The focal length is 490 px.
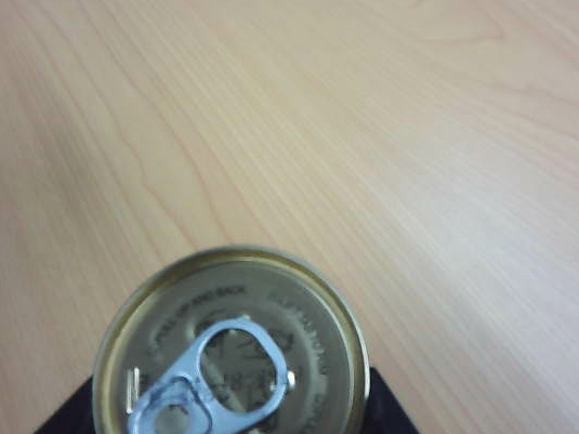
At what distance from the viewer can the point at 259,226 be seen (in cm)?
23.5

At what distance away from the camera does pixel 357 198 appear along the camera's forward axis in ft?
0.780

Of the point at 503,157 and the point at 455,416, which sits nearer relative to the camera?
the point at 455,416

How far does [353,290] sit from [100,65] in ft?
0.719

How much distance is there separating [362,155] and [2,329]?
0.186m

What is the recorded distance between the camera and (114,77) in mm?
304

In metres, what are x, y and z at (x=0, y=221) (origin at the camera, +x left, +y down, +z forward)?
(0.148, 0.002, 0.251)

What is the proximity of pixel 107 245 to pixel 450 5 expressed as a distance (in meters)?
0.249

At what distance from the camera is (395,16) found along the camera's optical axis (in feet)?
1.010

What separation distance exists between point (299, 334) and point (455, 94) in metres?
0.209

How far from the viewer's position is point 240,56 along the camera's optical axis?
0.991 feet

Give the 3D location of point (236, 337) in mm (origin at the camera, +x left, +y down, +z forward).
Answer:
(11, 24, 100)

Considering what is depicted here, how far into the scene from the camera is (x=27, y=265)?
235mm

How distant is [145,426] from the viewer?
92 millimetres

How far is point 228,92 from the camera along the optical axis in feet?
0.940

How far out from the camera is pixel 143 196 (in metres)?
0.251

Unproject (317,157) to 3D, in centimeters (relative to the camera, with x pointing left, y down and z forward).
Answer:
(-1.5, -3.1, 25.4)

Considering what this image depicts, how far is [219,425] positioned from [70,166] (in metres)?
0.216

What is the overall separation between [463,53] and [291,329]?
0.239 meters

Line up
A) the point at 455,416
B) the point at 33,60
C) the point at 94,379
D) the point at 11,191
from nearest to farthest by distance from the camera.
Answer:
1. the point at 94,379
2. the point at 455,416
3. the point at 11,191
4. the point at 33,60

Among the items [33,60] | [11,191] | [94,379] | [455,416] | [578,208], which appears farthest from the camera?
[33,60]

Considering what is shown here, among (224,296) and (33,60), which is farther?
(33,60)
